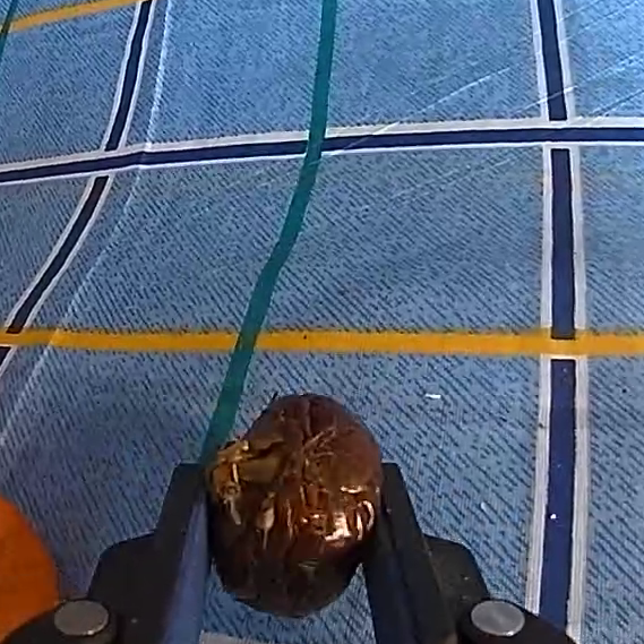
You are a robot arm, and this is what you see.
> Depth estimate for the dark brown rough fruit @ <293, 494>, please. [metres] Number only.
0.097
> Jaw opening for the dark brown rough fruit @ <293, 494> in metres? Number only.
0.025
